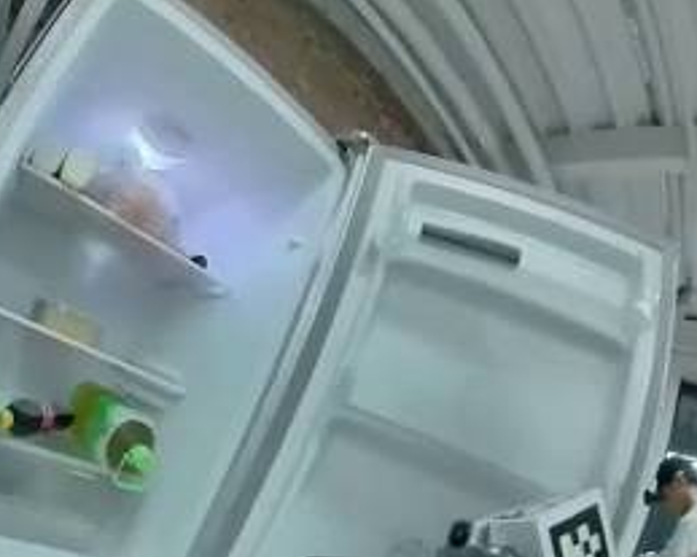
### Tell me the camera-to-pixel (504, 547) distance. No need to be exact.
23 cm

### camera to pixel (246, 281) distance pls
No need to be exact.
70 cm

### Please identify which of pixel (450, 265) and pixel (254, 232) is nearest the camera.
Pixel (450, 265)

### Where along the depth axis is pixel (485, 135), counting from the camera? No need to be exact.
200 cm

